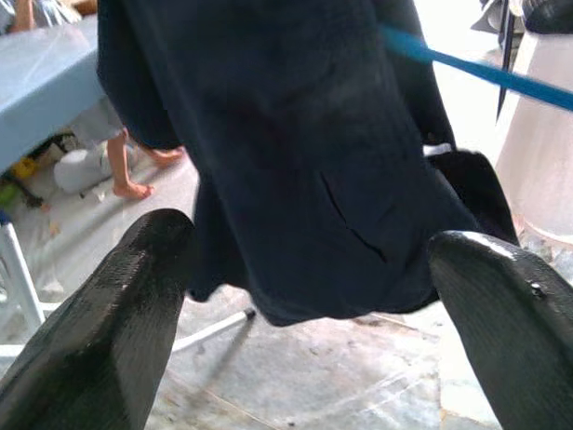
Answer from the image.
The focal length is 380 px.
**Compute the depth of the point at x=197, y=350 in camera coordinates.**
38.9 inches

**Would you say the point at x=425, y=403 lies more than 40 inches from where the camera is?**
no

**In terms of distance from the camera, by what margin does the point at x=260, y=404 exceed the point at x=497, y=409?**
30.7 inches

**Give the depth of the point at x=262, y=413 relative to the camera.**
33.2 inches

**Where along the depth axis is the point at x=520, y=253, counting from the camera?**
3.0 inches

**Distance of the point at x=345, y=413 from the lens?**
31.6 inches

